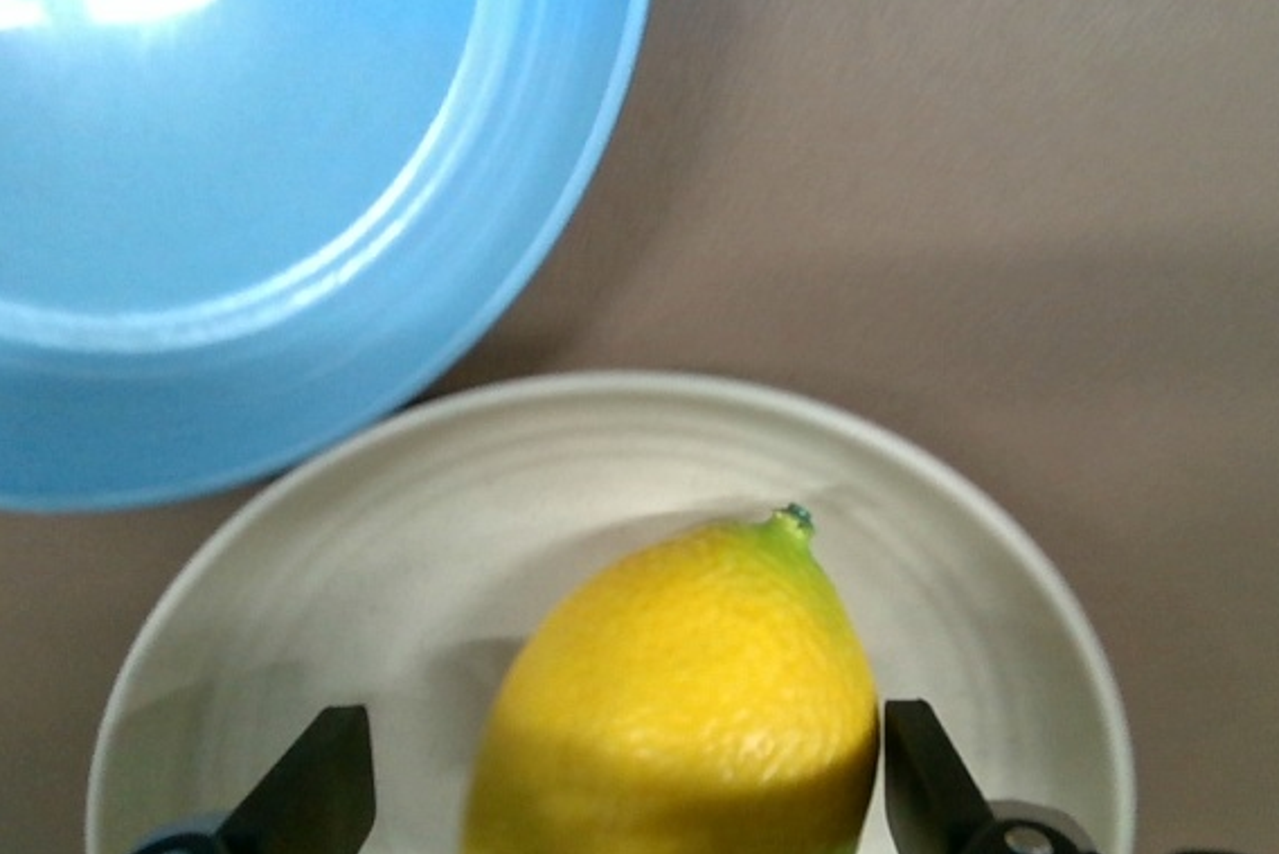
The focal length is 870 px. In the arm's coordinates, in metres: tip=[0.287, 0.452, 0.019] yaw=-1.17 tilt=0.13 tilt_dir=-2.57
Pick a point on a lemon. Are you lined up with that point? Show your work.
Lemon: at (678, 753)
Going straight down, the gripper lands at: (630, 715)
Error right in the picture ≈ 0.009 m
Error up in the picture ≈ 0.017 m, ignoring height (the point only appears below the landing spot because of the viewpoint)
Picture right, in the arm's axes = (cos(yaw), sin(yaw)) = (cos(-1.17), sin(-1.17)) = (0.390, -0.921)
Picture up, in the arm's axes = (-sin(yaw), cos(yaw)) = (0.921, 0.390)
Move = error right × picture right + error up × picture up = 0.009 × (0.390, -0.921) + 0.017 × (0.921, 0.390) = (0.019, -0.002) m
New position = tip + move = (0.287, 0.452) + (0.019, -0.002) = (0.306, 0.450) m
Length of the move = √(0.019² + (-0.002)²) = 0.019 m
Lined up (within 0.02 m)? 0.019 < 0.02, so yes
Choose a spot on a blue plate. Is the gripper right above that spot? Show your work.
Blue plate: at (289, 102)
Going straight down, the gripper lands at: (630, 715)
Error right in the picture ≈ -0.054 m
Error up in the picture ≈ 0.111 m
Picture right, in the arm's axes = (cos(yaw), sin(yaw)) = (cos(-1.17), sin(-1.17)) = (0.390, -0.921)
Picture up, in the arm's axes = (-sin(yaw), cos(yaw)) = (0.921, 0.390)
Move = error right × picture right + error up × picture up = -0.054 × (0.390, -0.921) + 0.111 × (0.921, 0.390) = (0.081, 0.093) m
New position = tip + move = (0.287, 0.452) + (0.081, 0.093) = (0.368, 0.545) m
Length of the move = √(0.081² + 0.093²) = 0.123 m
Lined up (within 0.02 m)? 0.123 ≥ 0.02, so no
